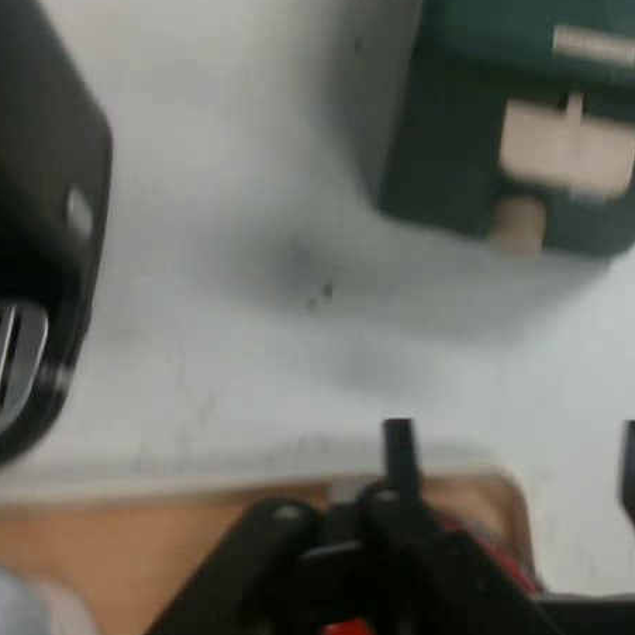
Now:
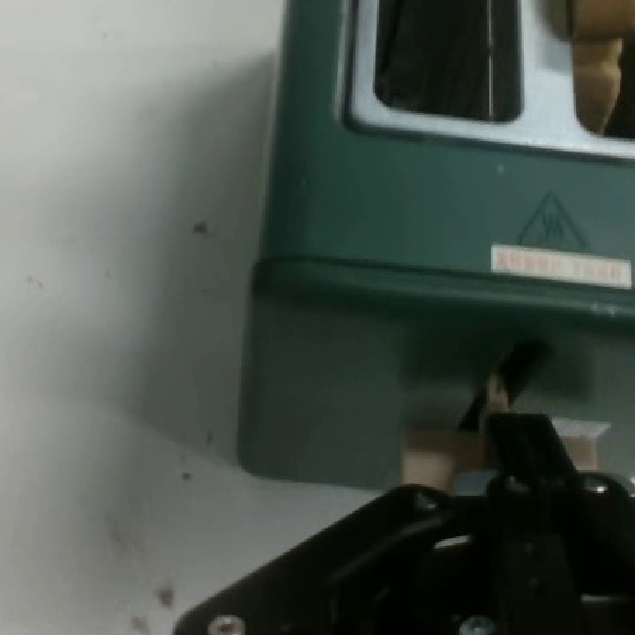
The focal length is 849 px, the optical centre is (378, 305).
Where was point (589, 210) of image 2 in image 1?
[617, 17]
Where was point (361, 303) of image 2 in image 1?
[473, 64]
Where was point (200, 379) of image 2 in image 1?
[354, 154]
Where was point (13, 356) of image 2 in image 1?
[231, 128]
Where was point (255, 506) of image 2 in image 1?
[387, 239]
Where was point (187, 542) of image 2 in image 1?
[342, 256]
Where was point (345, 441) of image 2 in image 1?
[453, 184]
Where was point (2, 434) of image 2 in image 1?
[225, 177]
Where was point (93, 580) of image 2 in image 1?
[283, 272]
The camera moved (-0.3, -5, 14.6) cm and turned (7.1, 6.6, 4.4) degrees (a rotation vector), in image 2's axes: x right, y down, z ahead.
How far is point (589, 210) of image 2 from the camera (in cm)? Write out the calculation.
Match in image 1: (617, 17)
Lens distortion: small
Without the rotation = (617, 17) rotated by (-7.1, -6.6, -4.4) degrees = (491, 123)
Shift in x = 491 - 589 = -98 px
Pixels from centre = 491 - 378 = 113 px
Depth = (focal length * move right - pixels from centre * move ahead) / shift = (849 * (-0.3) - 113 * 14.6) / (-98) = (-254.7 - 1649.8) / (-98) = -1904.5 / (-98) = 19.4 cm
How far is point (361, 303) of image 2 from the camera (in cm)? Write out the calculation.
Match in image 1: (473, 64)
Lens distortion: small
Without the rotation = (473, 64) rotated by (-7.1, -6.6, -4.4) degrees = (359, 173)
Shift in y = 173 - 303 = -130 px
Pixels from centre = 173 - 305 = -132 px
Depth = (focal length * move down - pixels from centre * move ahead) / shift = (849 * (-5) - (-132) * 14.6) / (-130) = (-4245 - (-1927.2)) / (-130) = -2317.8 / (-130) = 17.8 cm
